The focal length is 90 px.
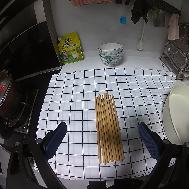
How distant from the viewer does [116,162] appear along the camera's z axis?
0.198 m

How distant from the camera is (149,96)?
315 millimetres

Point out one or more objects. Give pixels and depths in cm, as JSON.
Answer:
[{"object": "checked cloth", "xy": [74, 102], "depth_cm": 33.5}, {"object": "seasoning pouch", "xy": [70, 48], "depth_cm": 44.3}, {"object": "chopsticks", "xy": [109, 128], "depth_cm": 26.4}]

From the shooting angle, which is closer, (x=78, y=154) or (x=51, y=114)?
(x=78, y=154)

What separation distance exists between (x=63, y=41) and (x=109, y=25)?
0.263 metres

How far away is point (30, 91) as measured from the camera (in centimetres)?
40.4

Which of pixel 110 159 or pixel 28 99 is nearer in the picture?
pixel 110 159

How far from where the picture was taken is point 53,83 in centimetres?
39.6

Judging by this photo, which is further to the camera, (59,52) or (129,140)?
(59,52)

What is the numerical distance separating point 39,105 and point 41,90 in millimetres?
85

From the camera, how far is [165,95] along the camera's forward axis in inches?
12.09

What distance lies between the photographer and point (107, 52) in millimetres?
357

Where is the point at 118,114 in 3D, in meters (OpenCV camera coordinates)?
(0.080, 0.069, 0.290)

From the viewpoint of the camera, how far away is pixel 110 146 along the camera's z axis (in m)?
0.230

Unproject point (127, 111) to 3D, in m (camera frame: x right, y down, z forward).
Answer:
(0.114, 0.058, 0.293)

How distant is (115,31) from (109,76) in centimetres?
26.1

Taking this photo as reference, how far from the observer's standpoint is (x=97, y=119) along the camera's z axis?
287 millimetres

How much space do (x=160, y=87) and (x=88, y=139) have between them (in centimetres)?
38.0
